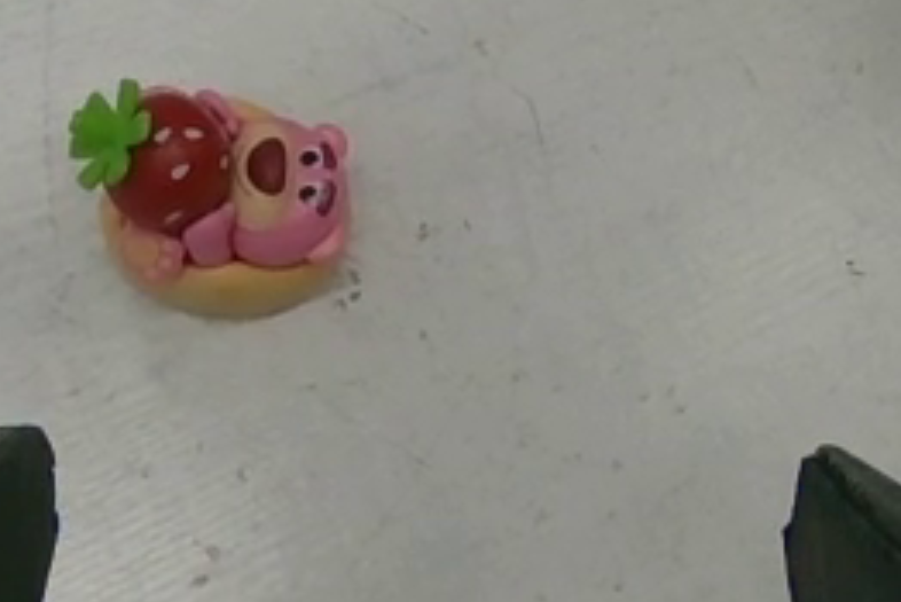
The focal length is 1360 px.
If the image were mirrored left to right before planning, on which side, right or left, would the strawberry toy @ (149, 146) appear?
right
If the arm reached for the image centre instead of the strawberry toy, which way would it be off from the strawberry toy, left or right?
right
